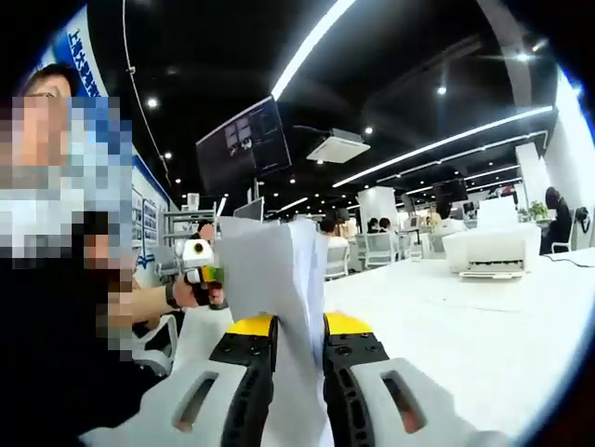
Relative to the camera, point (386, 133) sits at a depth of 3.24 meters.
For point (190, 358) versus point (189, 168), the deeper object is point (189, 168).
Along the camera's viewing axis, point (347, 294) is 0.60 meters out.
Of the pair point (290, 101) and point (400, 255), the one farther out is point (400, 255).
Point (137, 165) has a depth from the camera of 2.30 meters.
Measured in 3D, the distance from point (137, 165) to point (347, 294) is 3.51 meters.
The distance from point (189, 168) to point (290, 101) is 2.91 meters.
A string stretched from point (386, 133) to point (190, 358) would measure 4.09 meters.
